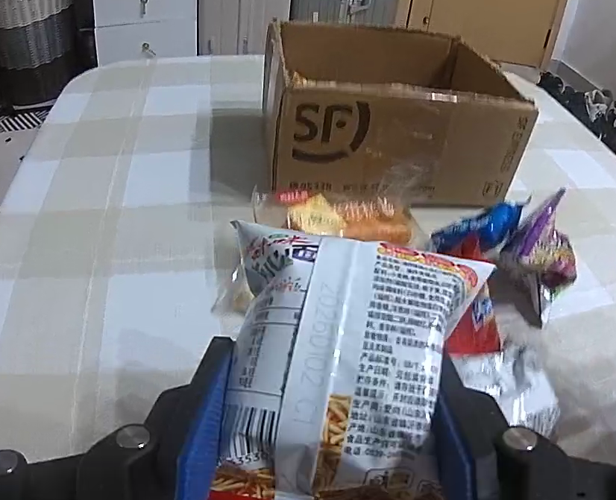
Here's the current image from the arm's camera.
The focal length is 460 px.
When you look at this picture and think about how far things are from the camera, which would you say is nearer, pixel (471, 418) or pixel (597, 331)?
Pixel (471, 418).
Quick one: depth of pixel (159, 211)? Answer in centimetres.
Roughly 41.1 cm.
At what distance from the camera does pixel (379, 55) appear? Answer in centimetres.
Roughly 52.8 cm.
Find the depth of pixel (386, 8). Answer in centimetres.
Roughly 168.8 cm.
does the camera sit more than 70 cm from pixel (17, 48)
Yes.
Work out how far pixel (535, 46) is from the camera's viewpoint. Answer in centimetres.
Roughly 260.6 cm.
